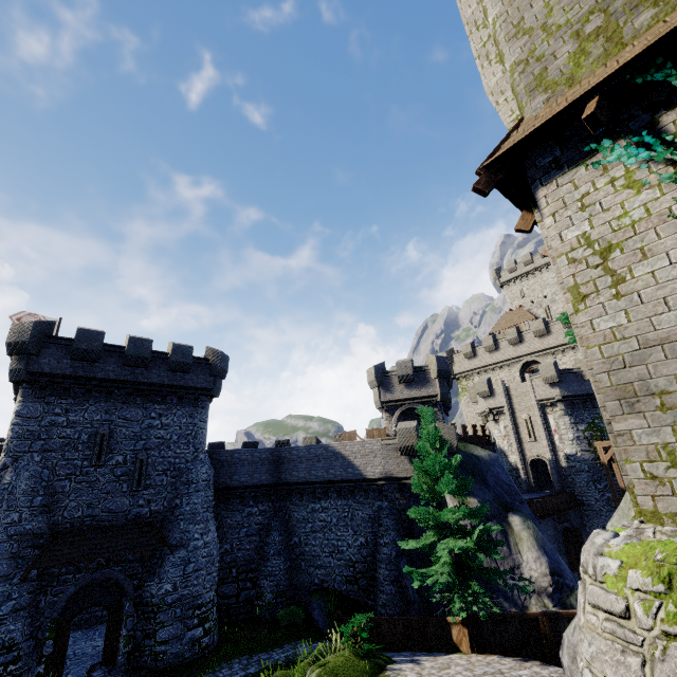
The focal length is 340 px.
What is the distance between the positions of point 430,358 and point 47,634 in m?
27.4

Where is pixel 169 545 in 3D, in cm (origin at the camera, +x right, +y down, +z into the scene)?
(-933, 1144, 1872)

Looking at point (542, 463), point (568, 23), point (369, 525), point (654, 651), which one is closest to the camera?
point (654, 651)

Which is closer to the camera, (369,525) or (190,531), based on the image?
(190,531)

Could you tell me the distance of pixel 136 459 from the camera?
19844 millimetres

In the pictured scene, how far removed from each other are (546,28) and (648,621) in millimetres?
8826

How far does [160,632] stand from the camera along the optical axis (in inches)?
688

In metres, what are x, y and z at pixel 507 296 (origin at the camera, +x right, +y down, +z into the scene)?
(27.63, -6.84, 55.44)

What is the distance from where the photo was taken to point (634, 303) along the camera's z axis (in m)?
4.41

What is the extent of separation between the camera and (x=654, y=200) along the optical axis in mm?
4441

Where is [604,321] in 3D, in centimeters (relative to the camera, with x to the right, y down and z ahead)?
(363, -24, 462)

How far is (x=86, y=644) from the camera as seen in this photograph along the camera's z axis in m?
19.7

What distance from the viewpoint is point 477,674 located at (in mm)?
11250

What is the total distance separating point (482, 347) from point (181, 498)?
123 ft

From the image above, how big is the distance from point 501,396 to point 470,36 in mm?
34178

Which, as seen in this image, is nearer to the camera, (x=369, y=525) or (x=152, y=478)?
(x=152, y=478)

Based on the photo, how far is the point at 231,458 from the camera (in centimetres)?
2481

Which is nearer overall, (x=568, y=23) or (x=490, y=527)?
(x=568, y=23)

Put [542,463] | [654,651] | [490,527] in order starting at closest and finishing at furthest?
[654,651] → [490,527] → [542,463]

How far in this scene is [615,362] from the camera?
14.6 feet

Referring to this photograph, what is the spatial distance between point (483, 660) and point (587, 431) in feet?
85.6

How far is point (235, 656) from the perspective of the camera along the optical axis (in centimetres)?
1741

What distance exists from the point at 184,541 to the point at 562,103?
24280 mm
